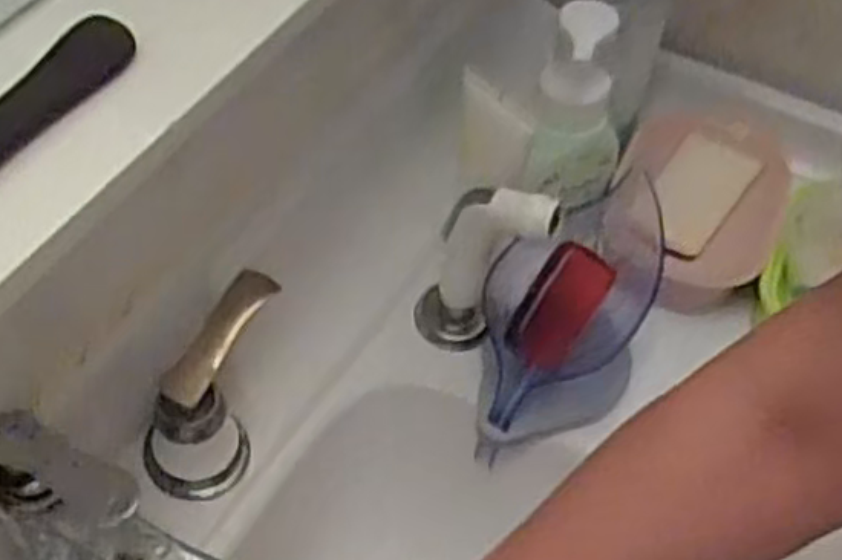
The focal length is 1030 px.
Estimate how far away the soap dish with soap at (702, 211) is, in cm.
70.0
